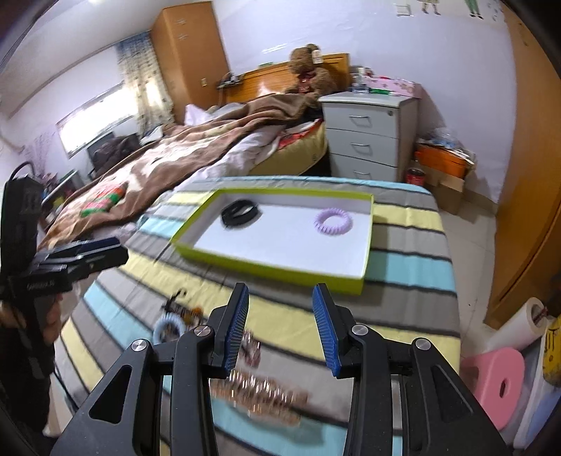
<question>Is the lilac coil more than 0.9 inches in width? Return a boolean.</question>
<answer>true</answer>
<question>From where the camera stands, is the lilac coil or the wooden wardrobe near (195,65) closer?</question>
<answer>lilac coil</answer>
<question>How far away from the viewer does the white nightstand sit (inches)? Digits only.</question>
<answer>32.2</answer>
